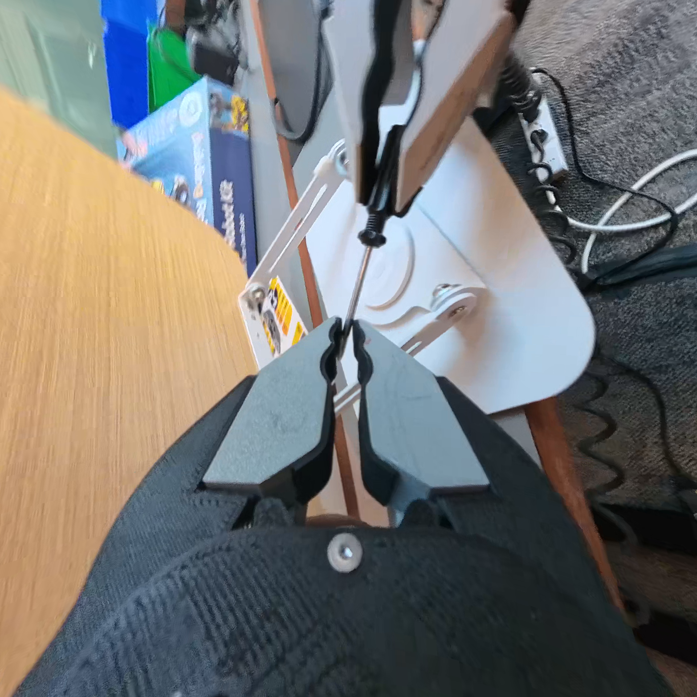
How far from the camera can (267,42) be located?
14.13 inches

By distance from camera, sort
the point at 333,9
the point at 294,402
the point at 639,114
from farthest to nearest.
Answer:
the point at 639,114 > the point at 333,9 > the point at 294,402

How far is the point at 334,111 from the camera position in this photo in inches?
9.85

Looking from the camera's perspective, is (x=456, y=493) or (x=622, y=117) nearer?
(x=456, y=493)

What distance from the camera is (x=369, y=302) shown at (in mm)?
207

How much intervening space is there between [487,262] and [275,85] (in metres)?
0.37

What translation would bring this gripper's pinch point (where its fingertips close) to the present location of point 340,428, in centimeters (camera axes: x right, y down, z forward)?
(-0.7, 8.9, 11.7)

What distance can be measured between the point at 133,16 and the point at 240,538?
1.09m

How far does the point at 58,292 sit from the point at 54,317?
16 mm

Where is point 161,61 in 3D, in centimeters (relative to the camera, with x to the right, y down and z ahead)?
(-34.1, -52.2, 53.3)

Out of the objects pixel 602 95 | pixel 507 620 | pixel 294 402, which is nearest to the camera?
pixel 507 620

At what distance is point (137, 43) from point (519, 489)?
1.09 metres

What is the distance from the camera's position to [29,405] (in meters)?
0.11

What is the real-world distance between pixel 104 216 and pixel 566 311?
0.27 m

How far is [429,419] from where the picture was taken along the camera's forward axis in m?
0.08

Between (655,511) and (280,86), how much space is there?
94.2cm

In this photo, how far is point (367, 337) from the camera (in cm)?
11.5

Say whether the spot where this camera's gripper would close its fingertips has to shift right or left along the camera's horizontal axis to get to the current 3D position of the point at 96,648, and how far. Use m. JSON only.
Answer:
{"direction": "left", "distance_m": 0.034}

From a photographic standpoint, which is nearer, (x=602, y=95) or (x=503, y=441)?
(x=503, y=441)

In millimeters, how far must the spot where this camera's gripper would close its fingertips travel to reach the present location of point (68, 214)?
175

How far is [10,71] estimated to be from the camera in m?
2.26

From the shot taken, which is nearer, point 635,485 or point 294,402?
point 294,402

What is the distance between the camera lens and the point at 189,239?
26.1cm

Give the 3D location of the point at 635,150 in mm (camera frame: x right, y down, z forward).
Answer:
(574, -396, 585)

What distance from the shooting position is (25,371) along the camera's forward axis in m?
0.11

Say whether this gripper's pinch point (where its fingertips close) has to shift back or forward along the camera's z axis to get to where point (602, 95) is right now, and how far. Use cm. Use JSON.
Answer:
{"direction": "forward", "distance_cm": 46.8}

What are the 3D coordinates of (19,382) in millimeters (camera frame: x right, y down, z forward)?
(-124, 13, 110)
